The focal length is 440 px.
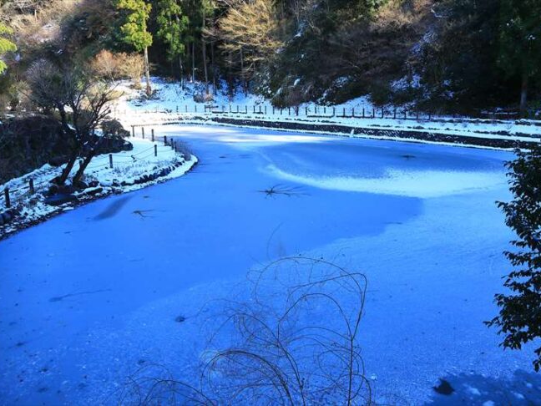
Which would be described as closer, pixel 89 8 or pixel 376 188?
pixel 376 188

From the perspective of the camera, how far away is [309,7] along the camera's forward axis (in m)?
31.0

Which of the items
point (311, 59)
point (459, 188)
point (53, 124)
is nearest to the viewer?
point (459, 188)

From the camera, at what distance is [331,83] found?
29.4 meters

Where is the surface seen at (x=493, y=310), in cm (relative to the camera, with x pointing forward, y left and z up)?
(526, -269, -129)

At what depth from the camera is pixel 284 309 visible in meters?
5.36

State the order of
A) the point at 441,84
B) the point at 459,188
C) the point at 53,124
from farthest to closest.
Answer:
the point at 441,84 → the point at 53,124 → the point at 459,188

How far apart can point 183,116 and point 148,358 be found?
29.0 metres

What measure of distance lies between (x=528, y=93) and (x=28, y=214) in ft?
66.8

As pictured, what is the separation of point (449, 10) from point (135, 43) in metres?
24.9

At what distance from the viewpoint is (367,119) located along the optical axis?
23187 millimetres

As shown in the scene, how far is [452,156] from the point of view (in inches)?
624

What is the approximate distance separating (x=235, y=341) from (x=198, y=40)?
38.4 metres

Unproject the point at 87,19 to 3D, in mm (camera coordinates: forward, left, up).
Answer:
(40031, 16798, 16800)

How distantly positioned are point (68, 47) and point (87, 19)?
344 centimetres

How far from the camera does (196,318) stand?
5203 mm

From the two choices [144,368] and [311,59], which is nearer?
[144,368]

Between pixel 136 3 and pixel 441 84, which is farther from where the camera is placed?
pixel 136 3

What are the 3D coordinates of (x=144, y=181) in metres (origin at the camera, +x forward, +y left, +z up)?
(12.92, 3.74, 0.63)

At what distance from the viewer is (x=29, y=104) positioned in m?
17.1

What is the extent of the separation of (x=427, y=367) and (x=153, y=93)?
36.8 m

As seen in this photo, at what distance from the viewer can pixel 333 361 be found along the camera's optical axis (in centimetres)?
433

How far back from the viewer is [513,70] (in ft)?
58.0
